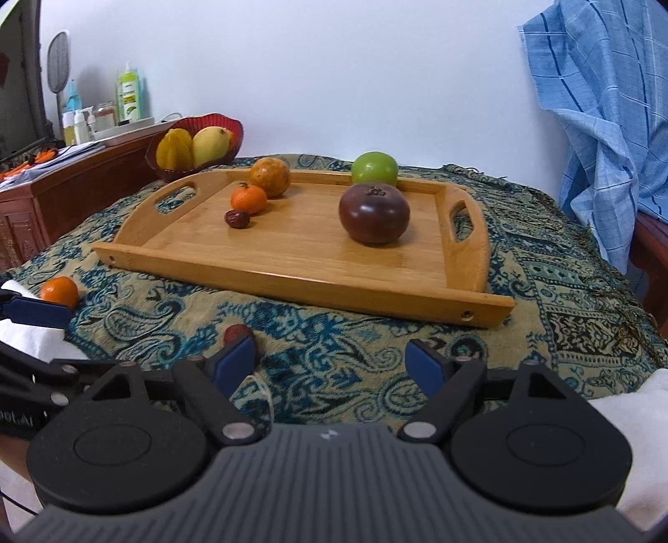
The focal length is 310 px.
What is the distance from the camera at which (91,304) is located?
8.93 inches

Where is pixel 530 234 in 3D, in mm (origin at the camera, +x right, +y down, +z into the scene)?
(252, -41, 334)

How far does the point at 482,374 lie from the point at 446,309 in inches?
4.59

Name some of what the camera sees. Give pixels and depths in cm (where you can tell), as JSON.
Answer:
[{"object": "blue cloth", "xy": [606, 105]}, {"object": "red bowl", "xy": [225, 125]}, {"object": "wooden tray", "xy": [301, 255], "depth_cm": 26.8}, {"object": "date", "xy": [238, 332]}, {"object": "wooden cabinet", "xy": [75, 183], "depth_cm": 42.8}, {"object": "dark purple tomato", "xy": [374, 213], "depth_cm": 25.8}]

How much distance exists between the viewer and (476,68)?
1.783 feet

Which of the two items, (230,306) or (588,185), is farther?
(588,185)

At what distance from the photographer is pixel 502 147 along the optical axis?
2.026ft

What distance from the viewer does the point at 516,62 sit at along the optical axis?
50.3 centimetres

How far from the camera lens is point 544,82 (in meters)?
0.459

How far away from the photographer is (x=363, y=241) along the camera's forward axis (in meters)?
0.273

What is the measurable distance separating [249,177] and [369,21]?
51.9 centimetres

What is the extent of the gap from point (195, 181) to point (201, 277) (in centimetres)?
21.8

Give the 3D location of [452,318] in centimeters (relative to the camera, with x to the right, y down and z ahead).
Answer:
(8.2, 3.5, 19.7)

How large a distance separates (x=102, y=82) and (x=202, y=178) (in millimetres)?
910

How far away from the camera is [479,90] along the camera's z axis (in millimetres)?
569

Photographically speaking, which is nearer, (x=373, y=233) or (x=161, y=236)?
(x=373, y=233)

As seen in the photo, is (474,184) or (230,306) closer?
(230,306)

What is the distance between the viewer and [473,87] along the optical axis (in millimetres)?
570
